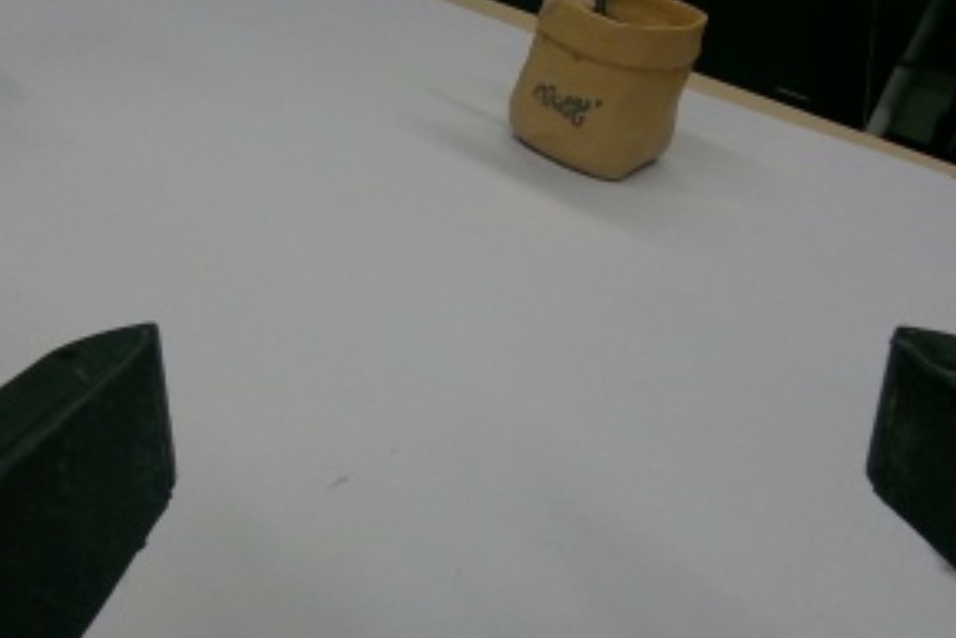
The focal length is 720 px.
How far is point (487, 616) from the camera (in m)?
0.173
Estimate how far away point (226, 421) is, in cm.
21.3
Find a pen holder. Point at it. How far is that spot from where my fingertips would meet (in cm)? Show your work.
Where the fingertips would meet: pixel (512, 345), depth ≈ 11.2 cm
Pen holder: pixel (593, 97), depth ≈ 33.6 cm
Forward = object depth - fingertip depth = 33.6 - 11.2 = 22.4 cm
Right of the fingertips ≈ 5.6 cm
Down from the fingertips ≈ -10.3 cm
Total distance = sqrt(forward^2 + right^2 + down^2) = sqrt(22.4^2 + 5.6^2 + (-10.3)^2) = 25.3 cm
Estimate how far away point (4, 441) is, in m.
0.061
